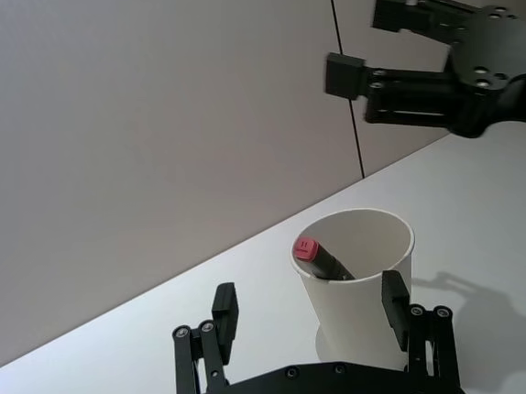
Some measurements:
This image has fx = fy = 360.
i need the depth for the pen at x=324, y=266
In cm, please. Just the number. 21.9
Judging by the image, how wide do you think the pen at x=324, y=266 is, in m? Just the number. 0.016
